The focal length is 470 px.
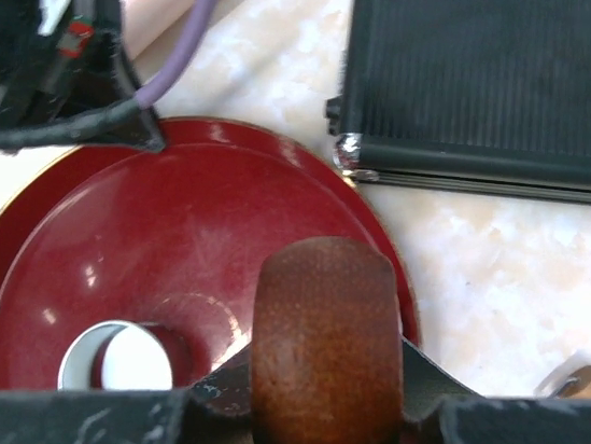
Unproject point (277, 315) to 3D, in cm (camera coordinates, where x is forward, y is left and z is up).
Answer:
(6.6, 0.2, -1.3)

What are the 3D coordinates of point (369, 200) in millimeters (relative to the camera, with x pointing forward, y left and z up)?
(318, -52, 14)

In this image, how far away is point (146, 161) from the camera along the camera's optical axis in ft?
1.127

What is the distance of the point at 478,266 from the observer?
0.982 feet

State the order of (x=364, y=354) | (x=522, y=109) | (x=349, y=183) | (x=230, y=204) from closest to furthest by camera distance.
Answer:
(x=364, y=354)
(x=522, y=109)
(x=349, y=183)
(x=230, y=204)

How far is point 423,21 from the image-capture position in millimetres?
267

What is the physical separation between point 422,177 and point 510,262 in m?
0.090

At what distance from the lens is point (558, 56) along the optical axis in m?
0.251

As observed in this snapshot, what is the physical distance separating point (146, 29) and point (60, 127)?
114 mm

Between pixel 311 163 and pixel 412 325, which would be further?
pixel 311 163

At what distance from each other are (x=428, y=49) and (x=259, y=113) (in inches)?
5.14

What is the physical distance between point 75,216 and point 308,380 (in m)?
0.325

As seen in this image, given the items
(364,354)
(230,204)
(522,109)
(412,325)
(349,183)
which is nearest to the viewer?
(364,354)

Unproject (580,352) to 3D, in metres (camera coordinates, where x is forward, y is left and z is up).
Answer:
(0.279, -0.185, -0.085)

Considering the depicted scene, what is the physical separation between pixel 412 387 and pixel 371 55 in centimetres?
23.0

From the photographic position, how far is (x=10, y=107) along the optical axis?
24.2 centimetres

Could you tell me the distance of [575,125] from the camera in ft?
0.797

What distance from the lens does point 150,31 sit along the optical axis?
0.345 metres

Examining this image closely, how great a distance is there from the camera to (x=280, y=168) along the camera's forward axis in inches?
12.92

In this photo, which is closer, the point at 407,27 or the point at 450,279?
the point at 407,27

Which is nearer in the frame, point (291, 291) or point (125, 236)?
point (291, 291)

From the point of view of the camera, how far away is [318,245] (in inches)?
2.91

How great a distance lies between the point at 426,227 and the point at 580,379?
133 millimetres
